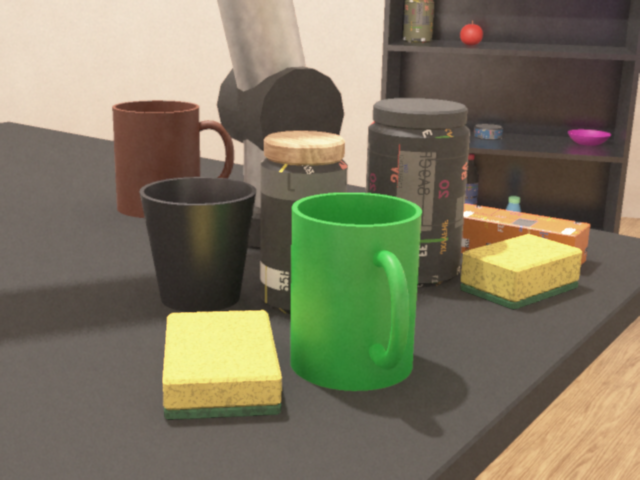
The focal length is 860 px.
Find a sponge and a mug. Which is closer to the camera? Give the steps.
Sponge: pixel (520, 271), depth ≈ 66.6 cm
Mug: pixel (354, 289), depth ≈ 51.8 cm
Depths: 51.8 < 66.6
Closer to the camera: mug
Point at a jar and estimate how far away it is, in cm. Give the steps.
Location: (424, 174)
Edges: (366, 188), (464, 195)
Size in the image = √((464 - 366)² + (195 - 188)²) = 98 px
True size ≈ 8.0 cm
Depth = focal length × true size / size in the image = 860 × 8.0 / 98 = 70.2 cm
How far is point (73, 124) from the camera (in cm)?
445.0
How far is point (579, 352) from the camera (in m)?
0.618
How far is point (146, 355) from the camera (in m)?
0.580
